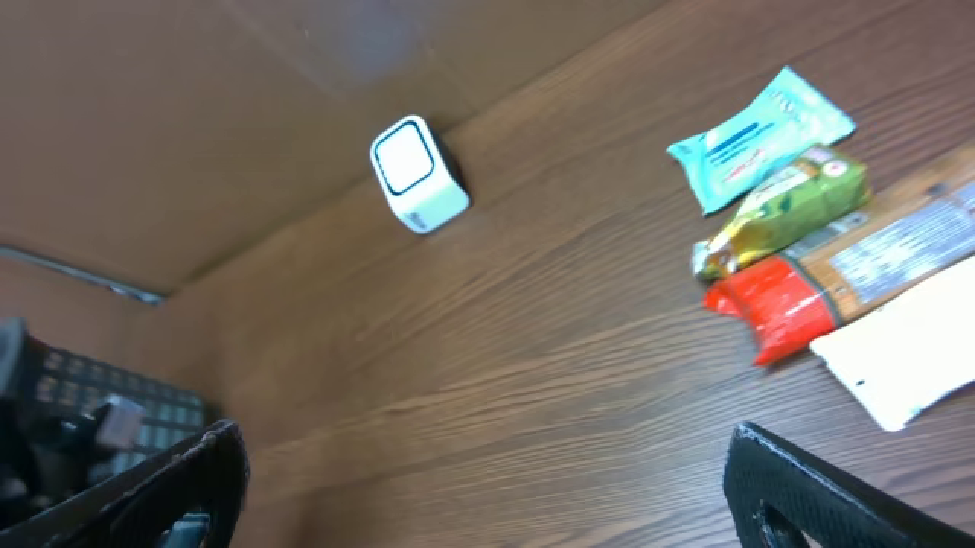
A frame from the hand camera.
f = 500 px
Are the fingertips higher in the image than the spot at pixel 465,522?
yes

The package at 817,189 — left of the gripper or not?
no

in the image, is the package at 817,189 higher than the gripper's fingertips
yes

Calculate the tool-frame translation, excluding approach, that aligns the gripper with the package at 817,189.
right 25.3 cm / down 2.7 cm

